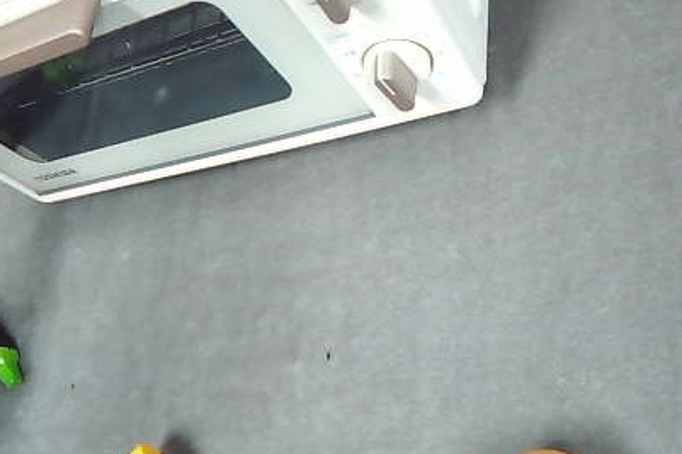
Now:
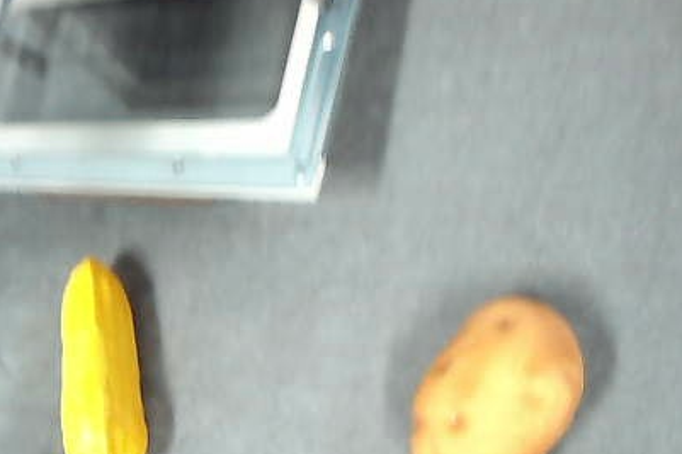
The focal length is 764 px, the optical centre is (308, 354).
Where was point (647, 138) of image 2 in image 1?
[646, 286]
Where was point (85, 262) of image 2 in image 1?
[137, 447]
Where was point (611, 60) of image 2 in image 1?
[601, 218]
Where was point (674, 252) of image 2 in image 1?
out of view
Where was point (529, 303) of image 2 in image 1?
[558, 453]
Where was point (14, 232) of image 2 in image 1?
[70, 424]
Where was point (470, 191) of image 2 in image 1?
[487, 348]
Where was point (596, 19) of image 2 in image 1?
[581, 184]
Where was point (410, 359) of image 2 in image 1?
out of view
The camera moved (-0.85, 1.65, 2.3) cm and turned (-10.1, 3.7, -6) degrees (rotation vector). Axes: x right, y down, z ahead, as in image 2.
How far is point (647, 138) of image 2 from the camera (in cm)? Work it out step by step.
In image 1: (646, 286)
Lens distortion: small
Without the rotation = (646, 286) rotated by (10.1, -3.7, 6) degrees = (609, 184)
Parallax in y = 184 − 138 = 46 px
Pixels from centre = 184 − 354 = -170 px
Depth = (focal length × move down − pixels from centre × move ahead) ÷ parallax = (764 × 1.65 − (-170) × 2.3) ÷ 46 = (1260.6 − (-391)) ÷ 46 = 1651.6 ÷ 46 = 35.9 cm
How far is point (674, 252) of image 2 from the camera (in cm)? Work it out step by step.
In image 1: out of view, so can't triangulate
Depth by eye ≈ 35.4 cm
